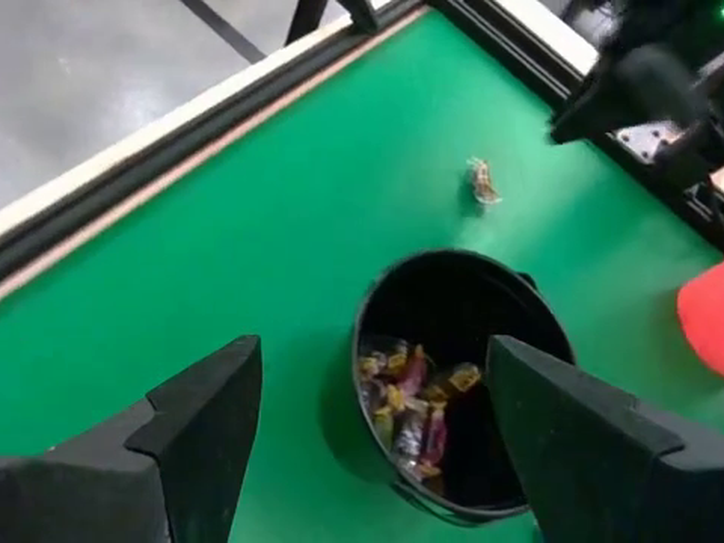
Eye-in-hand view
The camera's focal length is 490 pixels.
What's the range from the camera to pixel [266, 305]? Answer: About 36.6 cm from the camera.
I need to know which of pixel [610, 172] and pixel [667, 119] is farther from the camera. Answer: Looks like pixel [610, 172].
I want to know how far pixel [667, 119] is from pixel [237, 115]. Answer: 31.6 cm
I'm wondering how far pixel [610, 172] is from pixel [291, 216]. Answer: Roughly 40.3 cm.
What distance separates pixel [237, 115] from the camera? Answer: About 41.7 cm.
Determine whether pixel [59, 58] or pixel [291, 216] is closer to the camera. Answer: That would be pixel [291, 216].
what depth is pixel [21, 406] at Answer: Depth: 28.1 cm.
